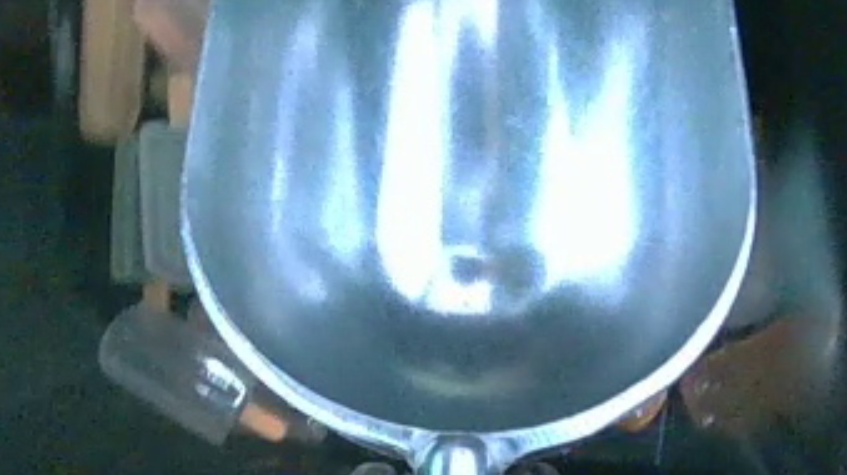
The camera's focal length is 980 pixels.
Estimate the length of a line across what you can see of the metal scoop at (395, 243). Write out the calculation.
Real span ≈ 5.4 cm
Edges: (186, 243), (748, 243)
Span in pixels = 748 - 186 = 562 px
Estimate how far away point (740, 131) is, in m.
0.099
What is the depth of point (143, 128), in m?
0.161
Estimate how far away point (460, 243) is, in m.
0.106
